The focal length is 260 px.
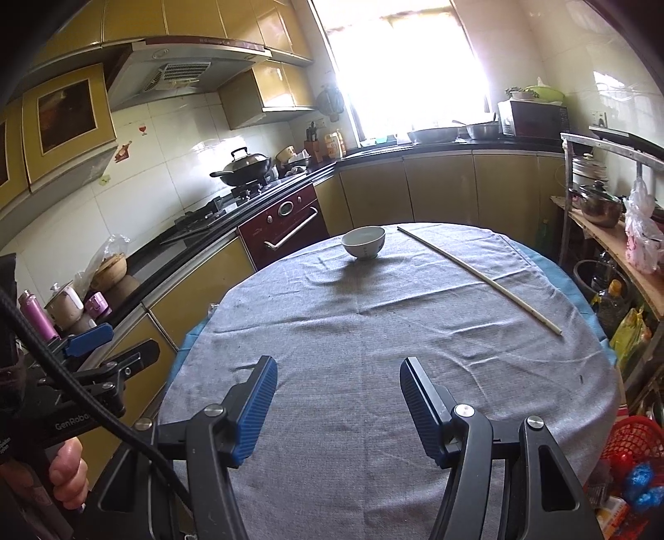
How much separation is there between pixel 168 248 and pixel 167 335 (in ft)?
1.430

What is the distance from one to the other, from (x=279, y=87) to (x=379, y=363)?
1878mm

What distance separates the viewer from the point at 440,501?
18.2 cm

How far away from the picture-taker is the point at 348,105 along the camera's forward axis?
1729 millimetres

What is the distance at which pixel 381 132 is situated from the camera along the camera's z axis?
1844 millimetres

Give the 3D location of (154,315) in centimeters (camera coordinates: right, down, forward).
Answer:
(-49.8, 6.2, 57.0)

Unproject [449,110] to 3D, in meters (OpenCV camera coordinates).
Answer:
(0.905, -1.458, 1.501)

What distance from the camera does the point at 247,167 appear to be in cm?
115.8

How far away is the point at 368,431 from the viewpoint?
283 mm

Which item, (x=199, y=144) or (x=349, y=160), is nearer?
(x=199, y=144)

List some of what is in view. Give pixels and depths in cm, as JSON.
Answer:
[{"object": "lidded wok", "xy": [243, 165], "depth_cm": 117.9}]

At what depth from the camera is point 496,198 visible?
4.051 feet

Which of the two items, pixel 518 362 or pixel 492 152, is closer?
pixel 518 362

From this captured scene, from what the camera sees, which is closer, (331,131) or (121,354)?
(121,354)

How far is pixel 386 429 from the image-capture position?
0.278 m

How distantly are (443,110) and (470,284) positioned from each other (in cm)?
189.5

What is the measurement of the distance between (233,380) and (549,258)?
1743mm

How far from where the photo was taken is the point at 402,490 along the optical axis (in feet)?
0.679
